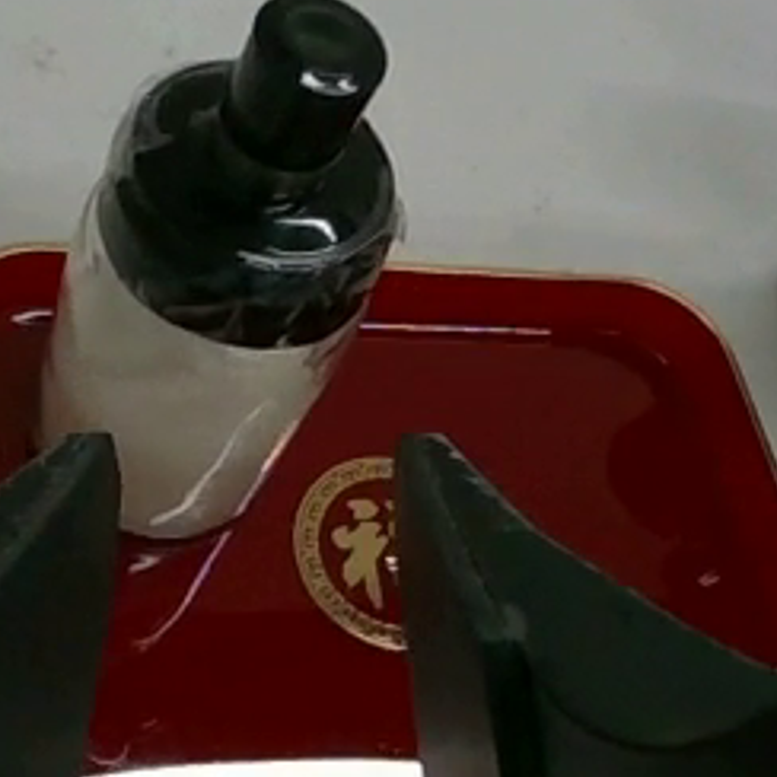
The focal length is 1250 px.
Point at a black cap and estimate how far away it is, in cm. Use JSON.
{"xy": [307, 84], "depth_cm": 21.0}
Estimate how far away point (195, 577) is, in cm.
31.0
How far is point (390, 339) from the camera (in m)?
0.37
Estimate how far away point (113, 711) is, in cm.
28.5
